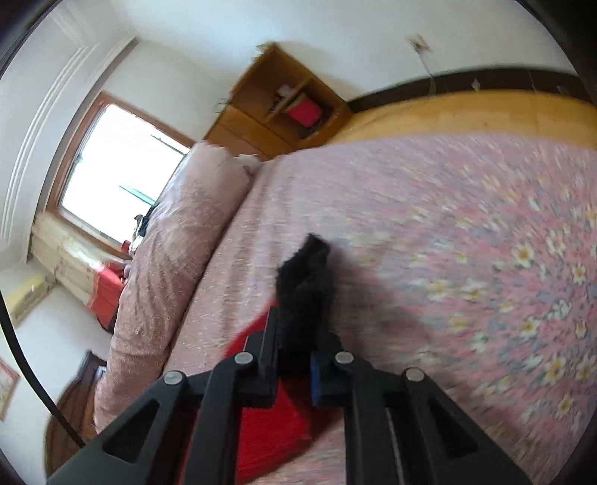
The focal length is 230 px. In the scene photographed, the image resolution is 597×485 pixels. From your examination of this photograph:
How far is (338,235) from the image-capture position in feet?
0.621

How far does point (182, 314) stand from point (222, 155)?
1.243 ft

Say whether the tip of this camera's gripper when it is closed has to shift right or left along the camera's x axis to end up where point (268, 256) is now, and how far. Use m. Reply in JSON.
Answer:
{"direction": "left", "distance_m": 0.025}

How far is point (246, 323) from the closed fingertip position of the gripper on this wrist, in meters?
0.127

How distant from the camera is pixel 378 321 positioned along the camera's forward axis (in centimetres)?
12.2

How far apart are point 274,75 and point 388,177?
5.816ft

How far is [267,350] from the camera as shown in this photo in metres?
0.084

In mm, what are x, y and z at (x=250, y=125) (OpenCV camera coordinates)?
(-308, -1077, 1659)

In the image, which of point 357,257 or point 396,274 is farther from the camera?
point 357,257

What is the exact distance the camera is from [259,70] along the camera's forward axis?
4.175 feet

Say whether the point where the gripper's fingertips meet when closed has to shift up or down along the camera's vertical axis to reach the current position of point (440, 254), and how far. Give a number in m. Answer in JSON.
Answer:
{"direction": "up", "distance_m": 0.037}

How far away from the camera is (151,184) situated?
2218mm

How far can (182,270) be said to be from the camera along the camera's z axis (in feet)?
1.509

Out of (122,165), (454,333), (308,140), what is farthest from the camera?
(122,165)

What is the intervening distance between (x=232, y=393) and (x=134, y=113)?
2890 mm

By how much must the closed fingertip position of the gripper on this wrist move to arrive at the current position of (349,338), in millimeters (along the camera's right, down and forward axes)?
(36, 15, 2)

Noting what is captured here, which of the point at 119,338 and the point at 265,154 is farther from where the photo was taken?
the point at 265,154

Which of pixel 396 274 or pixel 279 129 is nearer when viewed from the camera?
pixel 396 274

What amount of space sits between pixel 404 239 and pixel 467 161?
83 millimetres

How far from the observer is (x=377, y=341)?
0.116m

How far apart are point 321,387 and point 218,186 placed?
1.559 feet

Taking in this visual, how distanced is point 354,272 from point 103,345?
2.846 m

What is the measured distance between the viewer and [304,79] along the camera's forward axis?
1.254 meters

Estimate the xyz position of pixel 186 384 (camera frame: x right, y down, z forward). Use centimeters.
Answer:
(-3.5, 4.5, 6.5)

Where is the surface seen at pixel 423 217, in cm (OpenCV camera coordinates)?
(9.0, -2.5, 13.1)

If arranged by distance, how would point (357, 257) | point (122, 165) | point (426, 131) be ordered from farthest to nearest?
point (122, 165)
point (426, 131)
point (357, 257)

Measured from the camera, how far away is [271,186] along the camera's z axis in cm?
40.4
